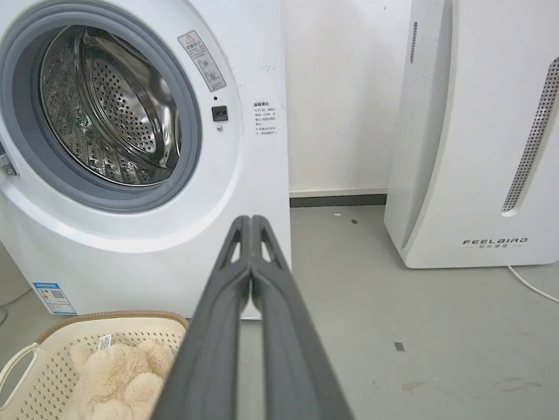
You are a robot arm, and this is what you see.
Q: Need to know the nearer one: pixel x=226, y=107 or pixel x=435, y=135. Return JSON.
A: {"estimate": "pixel x=226, y=107"}
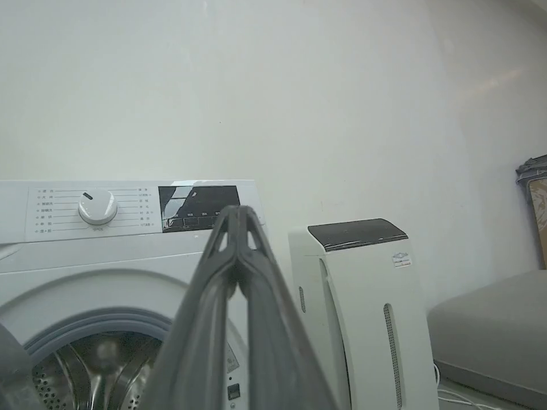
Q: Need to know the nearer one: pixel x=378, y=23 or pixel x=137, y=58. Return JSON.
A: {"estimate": "pixel x=137, y=58"}
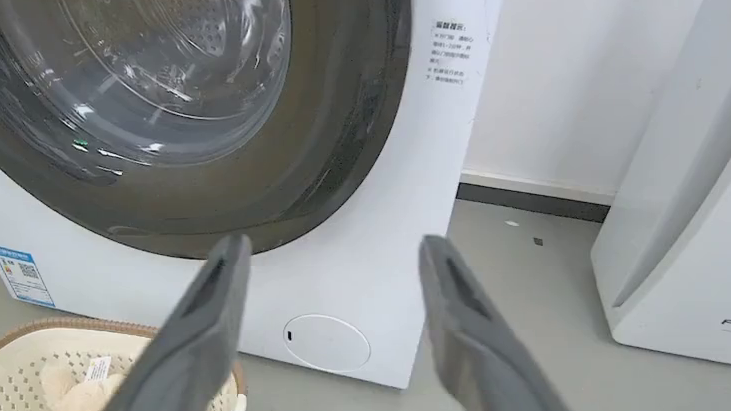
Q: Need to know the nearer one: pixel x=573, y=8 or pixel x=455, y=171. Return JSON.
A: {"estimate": "pixel x=455, y=171"}
